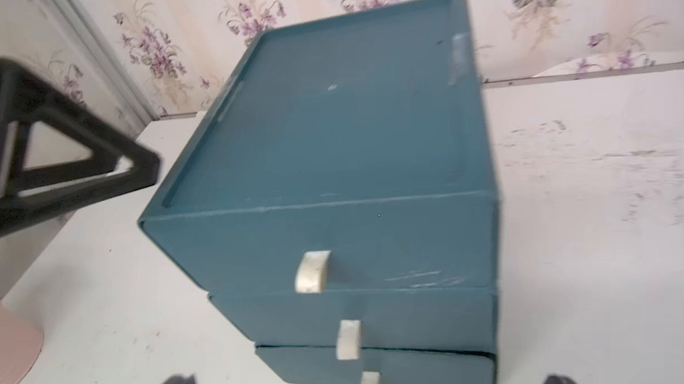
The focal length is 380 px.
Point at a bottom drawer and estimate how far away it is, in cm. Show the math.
Location: (411, 369)
Edge pixels: (267, 364), (494, 375)
Size in pixels = sqrt((494 - 267)^2 + (375 - 364)^2) = 227 px
Real size ≈ 18.1 cm
Distance = focal length * real size / size in pixels = 380 * 18.1 / 227 = 30.3 cm
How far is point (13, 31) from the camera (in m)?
0.615
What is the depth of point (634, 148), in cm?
43.5
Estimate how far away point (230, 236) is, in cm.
20.6
